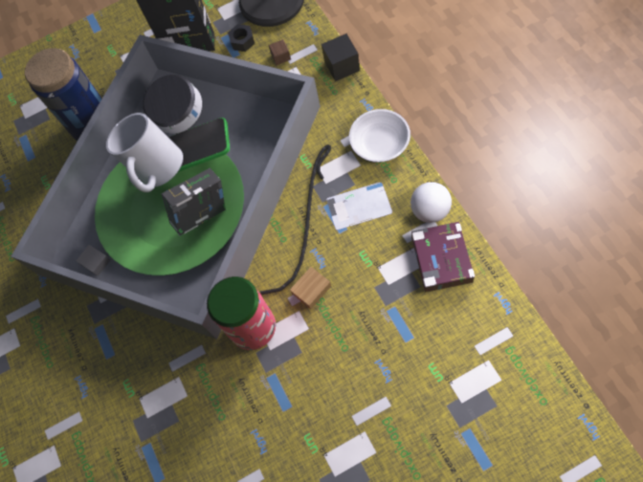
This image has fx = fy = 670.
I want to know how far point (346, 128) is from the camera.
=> 104.4 cm.
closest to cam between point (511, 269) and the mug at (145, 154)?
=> The mug at (145, 154).
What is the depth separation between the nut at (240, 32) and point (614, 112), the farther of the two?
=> 69.1 cm.
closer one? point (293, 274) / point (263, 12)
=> Point (293, 274).
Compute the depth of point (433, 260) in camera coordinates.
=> 91.5 cm.
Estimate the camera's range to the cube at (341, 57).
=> 104.3 cm.
